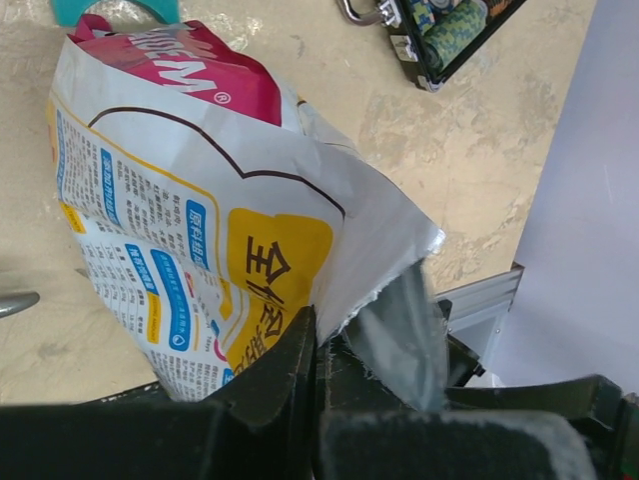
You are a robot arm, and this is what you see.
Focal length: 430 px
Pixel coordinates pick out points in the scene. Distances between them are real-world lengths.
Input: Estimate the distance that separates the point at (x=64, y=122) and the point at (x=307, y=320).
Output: 17.4 centimeters
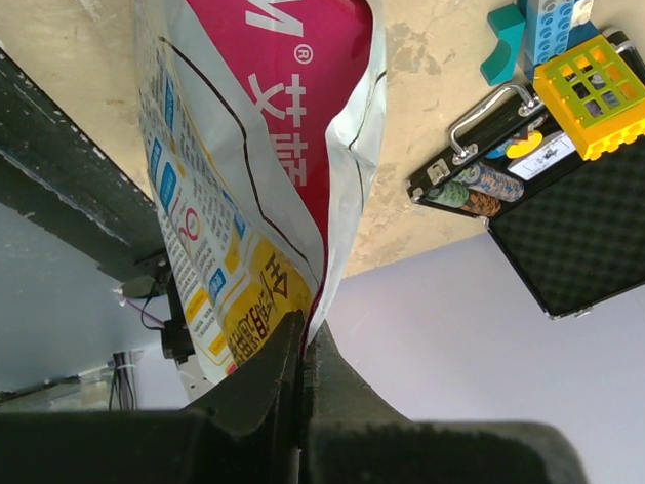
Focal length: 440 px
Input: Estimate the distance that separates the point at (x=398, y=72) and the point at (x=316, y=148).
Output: 33.3 centimeters
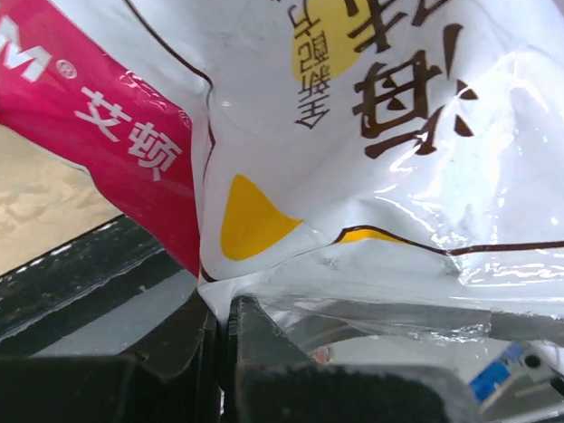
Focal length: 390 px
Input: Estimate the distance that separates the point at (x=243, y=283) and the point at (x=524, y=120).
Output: 7.5 centimeters
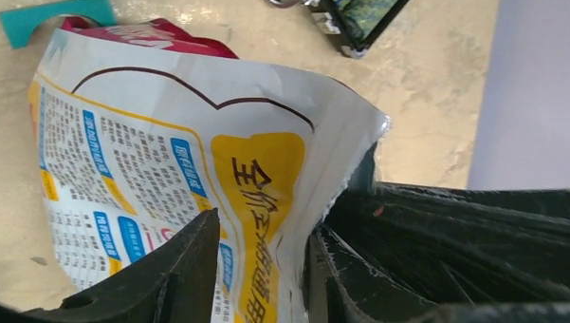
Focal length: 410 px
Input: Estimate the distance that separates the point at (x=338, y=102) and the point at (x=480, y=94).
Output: 65.4 centimeters
